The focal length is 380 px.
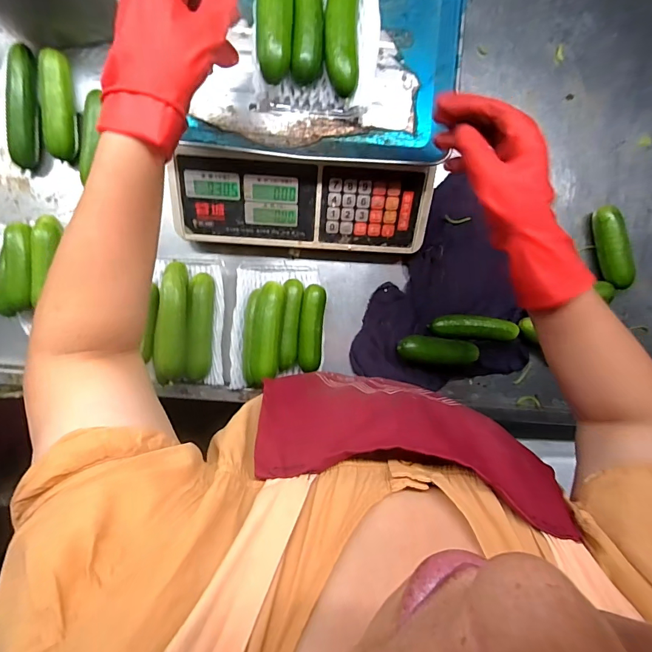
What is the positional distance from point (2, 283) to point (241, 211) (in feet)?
0.989

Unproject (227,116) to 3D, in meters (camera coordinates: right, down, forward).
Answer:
(-0.108, -0.230, 0.418)

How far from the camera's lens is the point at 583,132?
532mm

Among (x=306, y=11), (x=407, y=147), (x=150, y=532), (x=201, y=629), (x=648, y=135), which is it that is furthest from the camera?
(x=648, y=135)

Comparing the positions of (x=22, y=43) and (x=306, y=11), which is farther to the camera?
(x=22, y=43)

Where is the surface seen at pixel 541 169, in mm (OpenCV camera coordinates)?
(178, -129, 315)

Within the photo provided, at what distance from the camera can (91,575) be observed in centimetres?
17.4

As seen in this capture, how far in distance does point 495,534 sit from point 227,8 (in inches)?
15.95

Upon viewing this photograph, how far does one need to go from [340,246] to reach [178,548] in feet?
1.265

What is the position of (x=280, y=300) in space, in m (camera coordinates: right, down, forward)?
(-0.055, -0.031, 0.467)

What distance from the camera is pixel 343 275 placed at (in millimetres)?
538

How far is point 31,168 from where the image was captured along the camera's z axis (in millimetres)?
504

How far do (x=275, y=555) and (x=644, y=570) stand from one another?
204 millimetres

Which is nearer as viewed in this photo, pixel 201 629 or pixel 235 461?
pixel 201 629

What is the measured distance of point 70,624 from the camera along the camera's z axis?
162mm

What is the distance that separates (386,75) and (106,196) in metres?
0.331

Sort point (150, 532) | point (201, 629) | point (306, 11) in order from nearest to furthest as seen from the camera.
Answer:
point (201, 629)
point (150, 532)
point (306, 11)

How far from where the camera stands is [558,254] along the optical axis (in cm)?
31.9

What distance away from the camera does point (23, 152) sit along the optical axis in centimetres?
48.8

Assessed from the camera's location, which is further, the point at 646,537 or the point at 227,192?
the point at 227,192

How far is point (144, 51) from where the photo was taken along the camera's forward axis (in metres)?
0.253

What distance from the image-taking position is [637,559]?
0.713 ft

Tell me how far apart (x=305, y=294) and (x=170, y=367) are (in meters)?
0.188
